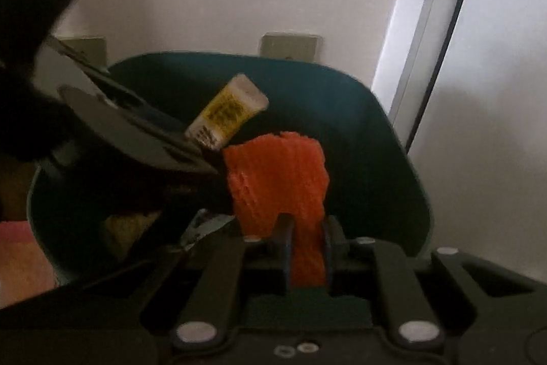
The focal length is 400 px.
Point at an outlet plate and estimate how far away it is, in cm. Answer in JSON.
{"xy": [276, 44], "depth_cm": 52.5}
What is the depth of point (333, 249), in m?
0.105
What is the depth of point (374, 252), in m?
0.095
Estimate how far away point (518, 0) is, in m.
0.380
